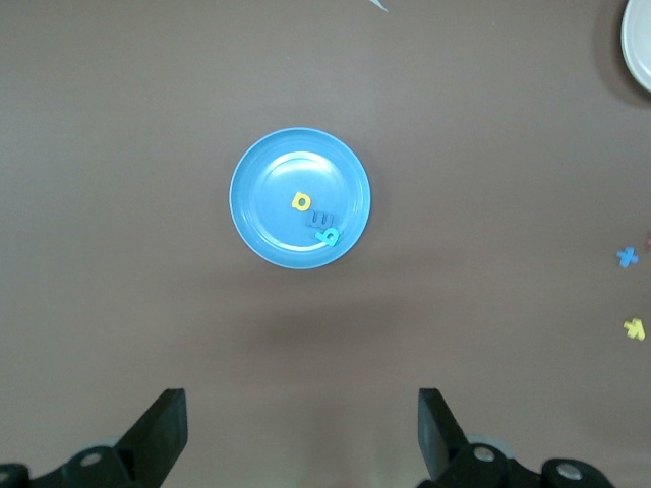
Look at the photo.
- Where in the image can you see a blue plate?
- x=271, y=194
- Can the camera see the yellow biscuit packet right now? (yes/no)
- no
